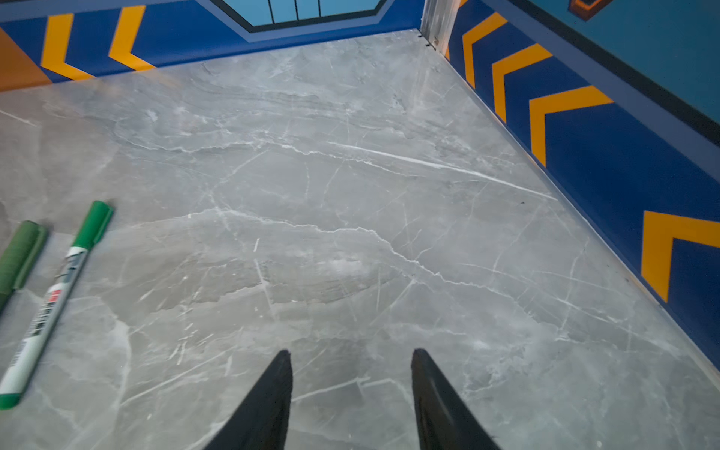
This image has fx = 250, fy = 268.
Tell me the distance from the camera to the spot at pixel [492, 380]. Use centimetres. Just the number.
16.2
Calculate the distance from the spot at pixel [199, 320] to the spot at pixel [492, 380]. Use centimetres. Just the number.
20.2
in the picture how much farther away the spot at pixel [127, 119] is than the spot at pixel [297, 175]
Use centimetres. Just the number.
4.3
Please report the distance between the lens and the spot at pixel [199, 320]. Use centimetres. Just the number.
18.0
whats closer to the camera the spot at pixel [459, 24] or the spot at pixel [643, 102]
spot at pixel [643, 102]
If you stretched a string from the spot at pixel [127, 119] straight to the spot at pixel [459, 24], how long would it be? Use centimetres. Just the number.
47.4
At what distance from the camera does the spot at pixel [117, 291] appear? Use centimetres. Just the number.
19.0
Now find how far the spot at pixel [117, 291] is from the spot at pixel [643, 102]. Use centimetres. Just the number.
43.6
